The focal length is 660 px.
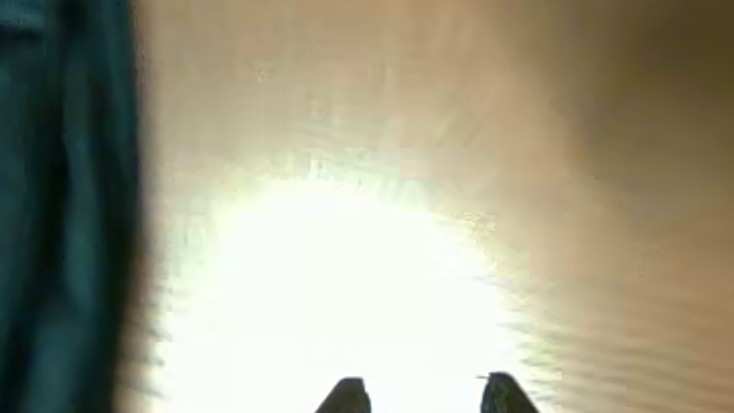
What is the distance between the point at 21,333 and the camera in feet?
0.688

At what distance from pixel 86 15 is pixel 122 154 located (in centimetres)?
4.0

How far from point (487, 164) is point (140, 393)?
126mm

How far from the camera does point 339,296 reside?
186mm

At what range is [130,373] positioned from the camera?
0.680ft

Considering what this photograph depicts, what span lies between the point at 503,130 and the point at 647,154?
0.036 metres

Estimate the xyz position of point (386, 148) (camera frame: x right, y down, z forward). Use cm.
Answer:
(0.6, -1.5, 17.5)

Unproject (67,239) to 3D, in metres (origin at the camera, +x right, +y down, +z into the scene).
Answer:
(-0.087, 0.010, 0.202)

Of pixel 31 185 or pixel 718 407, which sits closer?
pixel 718 407

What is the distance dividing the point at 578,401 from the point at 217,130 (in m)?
0.123

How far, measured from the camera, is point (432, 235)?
176 millimetres

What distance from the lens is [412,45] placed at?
16.8cm

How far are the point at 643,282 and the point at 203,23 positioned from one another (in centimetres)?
13.6

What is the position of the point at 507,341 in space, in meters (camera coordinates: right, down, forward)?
(0.038, 0.036, 0.177)

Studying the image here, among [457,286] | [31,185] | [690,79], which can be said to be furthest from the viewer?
[31,185]

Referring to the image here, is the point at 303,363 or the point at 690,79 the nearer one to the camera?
the point at 690,79

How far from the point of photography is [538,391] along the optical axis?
6.98 inches

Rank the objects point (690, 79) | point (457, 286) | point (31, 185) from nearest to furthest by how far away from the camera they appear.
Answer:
point (690, 79)
point (457, 286)
point (31, 185)

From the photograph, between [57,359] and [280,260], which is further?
[57,359]

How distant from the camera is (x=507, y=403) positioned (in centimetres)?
8.2

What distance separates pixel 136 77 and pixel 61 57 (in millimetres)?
23

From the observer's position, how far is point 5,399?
0.711 ft

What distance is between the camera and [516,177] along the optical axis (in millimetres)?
168
